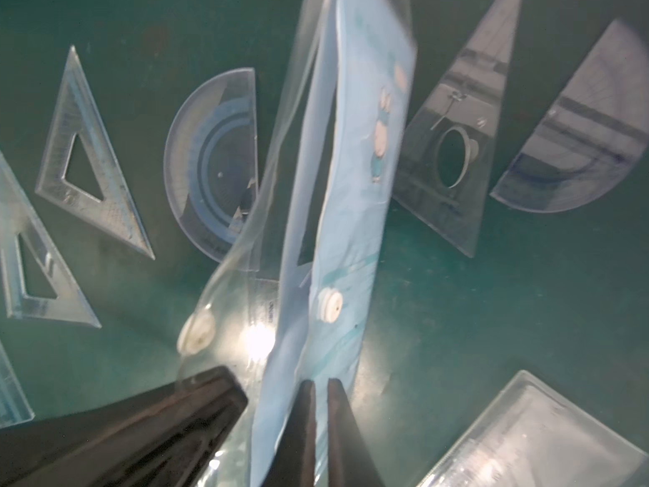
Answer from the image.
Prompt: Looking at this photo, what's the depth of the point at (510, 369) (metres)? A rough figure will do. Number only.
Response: 0.16

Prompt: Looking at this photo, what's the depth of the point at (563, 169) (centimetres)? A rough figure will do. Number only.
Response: 14

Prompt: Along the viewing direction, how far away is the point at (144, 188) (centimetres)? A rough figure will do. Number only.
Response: 17

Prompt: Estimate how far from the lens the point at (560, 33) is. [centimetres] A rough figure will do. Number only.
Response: 13

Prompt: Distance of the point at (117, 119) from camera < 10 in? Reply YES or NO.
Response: YES

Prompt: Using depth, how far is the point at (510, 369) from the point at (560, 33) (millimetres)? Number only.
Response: 164

